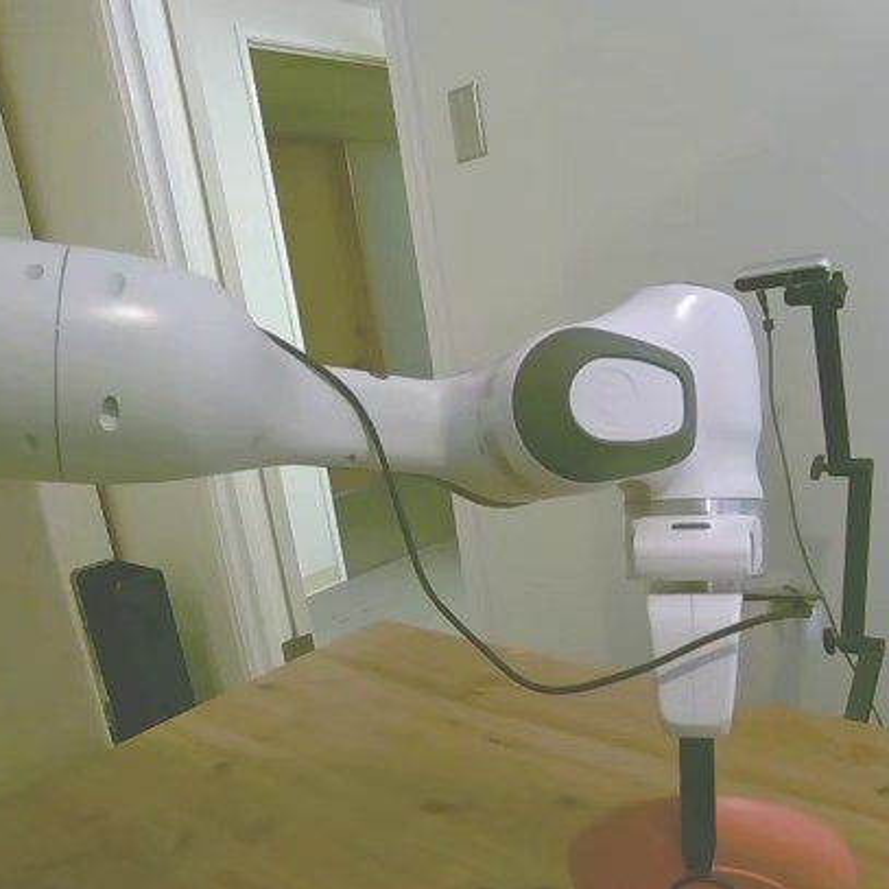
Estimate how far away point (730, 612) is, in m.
0.440
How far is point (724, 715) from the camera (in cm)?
43.3
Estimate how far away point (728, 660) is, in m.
0.435
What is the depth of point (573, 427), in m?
0.448
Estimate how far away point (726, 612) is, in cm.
44.1
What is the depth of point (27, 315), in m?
0.352
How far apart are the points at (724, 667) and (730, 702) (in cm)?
1.8
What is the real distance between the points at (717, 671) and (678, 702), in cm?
2.5
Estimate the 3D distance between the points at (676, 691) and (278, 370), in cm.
26.7
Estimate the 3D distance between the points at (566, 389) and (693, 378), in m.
0.079
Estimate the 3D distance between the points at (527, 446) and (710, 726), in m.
0.173
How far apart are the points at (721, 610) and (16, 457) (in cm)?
33.9
